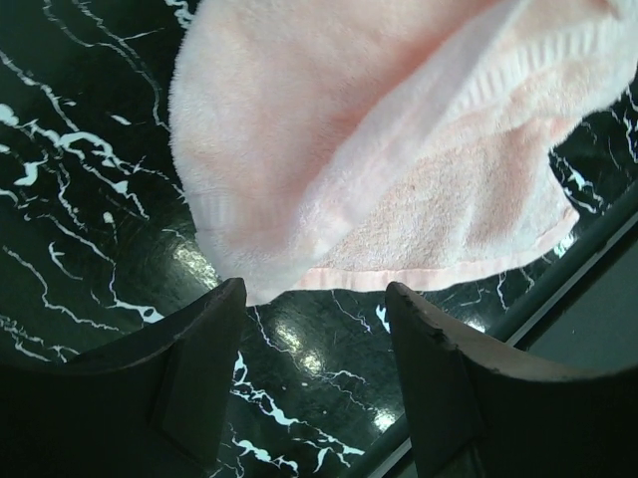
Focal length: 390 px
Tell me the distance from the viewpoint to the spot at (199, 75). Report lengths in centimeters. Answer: roughly 21.2 cm
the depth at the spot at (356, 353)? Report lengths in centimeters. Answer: roughly 28.9 cm
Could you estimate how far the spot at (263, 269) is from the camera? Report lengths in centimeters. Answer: roughly 23.3 cm
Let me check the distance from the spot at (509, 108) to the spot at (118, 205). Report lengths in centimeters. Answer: roughly 24.3 cm
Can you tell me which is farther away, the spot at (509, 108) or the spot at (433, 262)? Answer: the spot at (433, 262)
